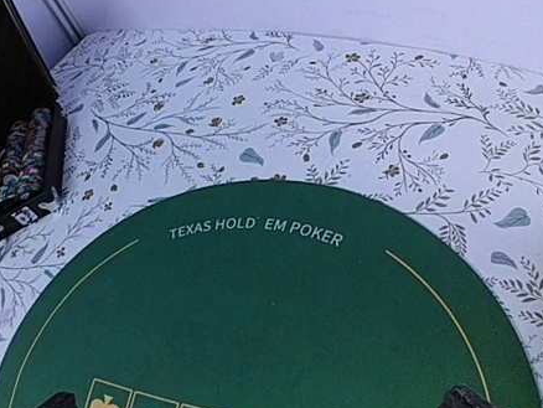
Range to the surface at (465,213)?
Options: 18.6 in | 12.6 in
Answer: 12.6 in
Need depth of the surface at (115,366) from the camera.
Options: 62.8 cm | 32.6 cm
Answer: 32.6 cm
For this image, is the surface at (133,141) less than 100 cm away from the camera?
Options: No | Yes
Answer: Yes
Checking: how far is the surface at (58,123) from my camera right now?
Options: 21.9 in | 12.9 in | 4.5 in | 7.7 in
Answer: 21.9 in
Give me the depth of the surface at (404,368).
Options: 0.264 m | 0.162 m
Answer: 0.264 m
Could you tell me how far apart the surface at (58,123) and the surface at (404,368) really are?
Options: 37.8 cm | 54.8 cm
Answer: 54.8 cm
